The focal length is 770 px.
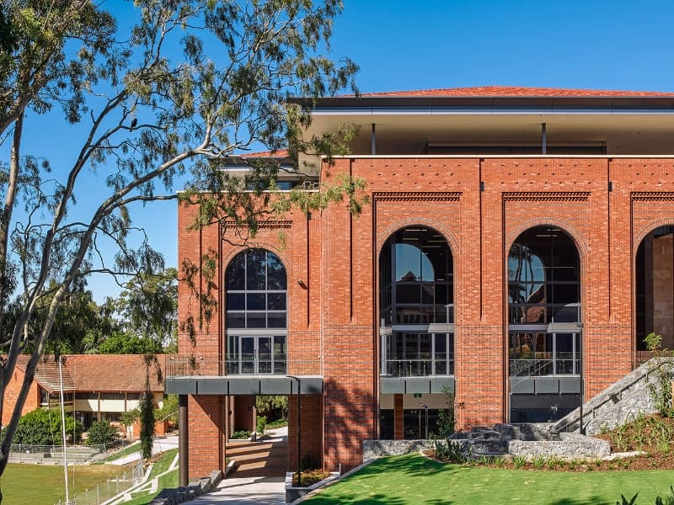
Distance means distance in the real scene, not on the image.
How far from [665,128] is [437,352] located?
13.2 m

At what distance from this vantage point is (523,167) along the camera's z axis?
28.8 meters

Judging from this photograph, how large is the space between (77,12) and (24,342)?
9.07m

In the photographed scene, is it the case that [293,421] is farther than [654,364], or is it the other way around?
[293,421]

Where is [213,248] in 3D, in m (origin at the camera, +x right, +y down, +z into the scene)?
(-5.03, -0.15, 31.55)

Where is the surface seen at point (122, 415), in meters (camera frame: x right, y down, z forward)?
(-14.31, 10.88, 51.62)

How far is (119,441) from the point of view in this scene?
161 feet

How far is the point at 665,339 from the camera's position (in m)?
33.8

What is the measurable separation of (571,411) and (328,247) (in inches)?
426

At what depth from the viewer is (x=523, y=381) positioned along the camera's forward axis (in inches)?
1121

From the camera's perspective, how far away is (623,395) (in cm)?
2622

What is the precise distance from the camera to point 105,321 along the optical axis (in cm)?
2403

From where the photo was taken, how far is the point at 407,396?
98.1ft

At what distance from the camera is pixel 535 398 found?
28656 mm

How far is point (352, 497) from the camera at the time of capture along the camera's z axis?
836 inches

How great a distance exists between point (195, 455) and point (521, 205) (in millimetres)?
16089

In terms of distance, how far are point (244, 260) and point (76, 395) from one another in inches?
1116

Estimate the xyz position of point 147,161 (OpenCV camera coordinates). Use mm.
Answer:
(-5643, -2727, 23078)

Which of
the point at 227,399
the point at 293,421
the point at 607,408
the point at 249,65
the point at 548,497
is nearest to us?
the point at 548,497

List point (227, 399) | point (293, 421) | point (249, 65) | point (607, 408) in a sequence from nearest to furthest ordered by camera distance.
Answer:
point (249, 65) < point (607, 408) < point (293, 421) < point (227, 399)

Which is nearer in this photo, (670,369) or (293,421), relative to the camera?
(670,369)

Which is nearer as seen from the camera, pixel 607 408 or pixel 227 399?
pixel 607 408

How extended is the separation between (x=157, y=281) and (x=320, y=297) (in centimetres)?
999
